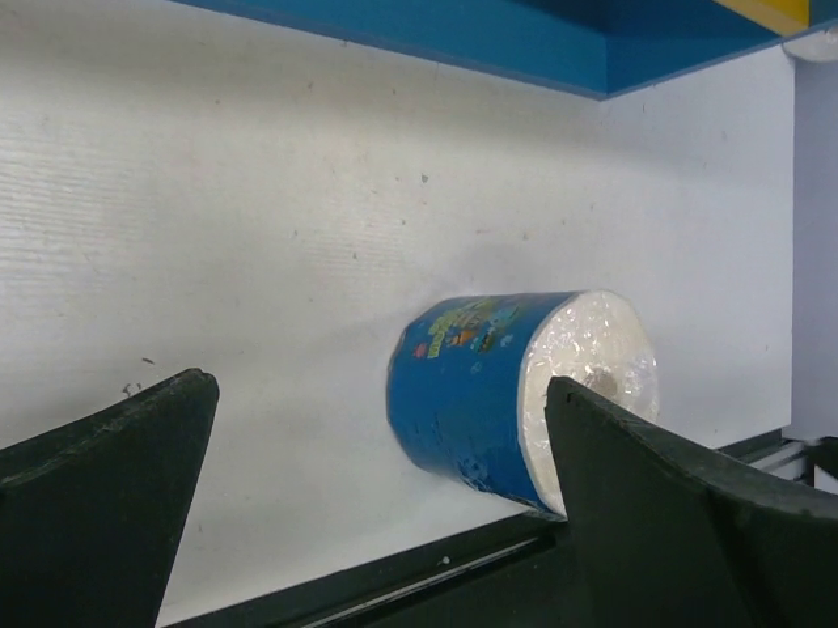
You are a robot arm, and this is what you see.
Which way to the roll near (483, 352) from the tool tip, left or right?
Answer: right
How far forward along the tool axis does the roll near (483, 352) sit relative to the gripper's fingertips? (in centimeters)
Answer: 7.9
